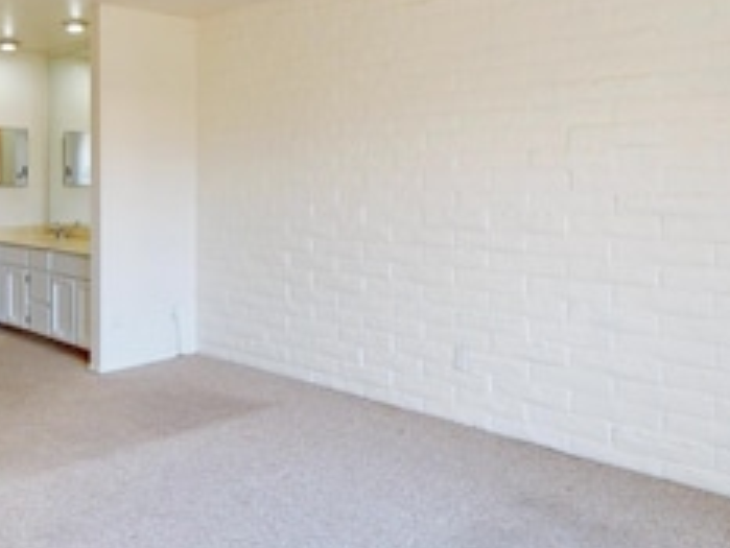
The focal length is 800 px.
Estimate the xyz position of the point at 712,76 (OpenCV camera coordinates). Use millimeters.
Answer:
(1433, -837, 3375)

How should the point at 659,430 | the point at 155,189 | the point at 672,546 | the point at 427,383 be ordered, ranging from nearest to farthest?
the point at 672,546 → the point at 659,430 → the point at 427,383 → the point at 155,189

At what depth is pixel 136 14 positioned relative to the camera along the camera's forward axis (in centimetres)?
522

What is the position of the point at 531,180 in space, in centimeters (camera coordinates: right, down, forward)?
(80, -48, 399)

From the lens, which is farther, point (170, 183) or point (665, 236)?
point (170, 183)

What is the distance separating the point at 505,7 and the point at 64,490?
3.04 meters

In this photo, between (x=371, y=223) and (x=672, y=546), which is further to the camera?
(x=371, y=223)

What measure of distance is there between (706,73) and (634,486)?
1.77 metres

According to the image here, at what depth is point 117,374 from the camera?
17.1 feet

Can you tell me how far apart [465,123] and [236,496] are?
2180 mm

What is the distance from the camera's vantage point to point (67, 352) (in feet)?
19.2

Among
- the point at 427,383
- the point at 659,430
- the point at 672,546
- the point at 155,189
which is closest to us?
the point at 672,546

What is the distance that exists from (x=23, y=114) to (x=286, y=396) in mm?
4003

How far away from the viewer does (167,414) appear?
14.4 ft

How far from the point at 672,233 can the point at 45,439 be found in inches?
121

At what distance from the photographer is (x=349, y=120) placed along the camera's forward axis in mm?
4760

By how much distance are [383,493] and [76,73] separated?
523cm

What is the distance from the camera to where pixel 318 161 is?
4.94 metres

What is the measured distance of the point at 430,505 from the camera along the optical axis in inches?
132

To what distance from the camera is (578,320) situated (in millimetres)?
3900

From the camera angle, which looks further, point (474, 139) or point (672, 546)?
point (474, 139)

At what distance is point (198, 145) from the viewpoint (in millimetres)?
5668

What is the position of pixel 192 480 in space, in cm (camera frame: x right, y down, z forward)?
(-75, 86, 349)
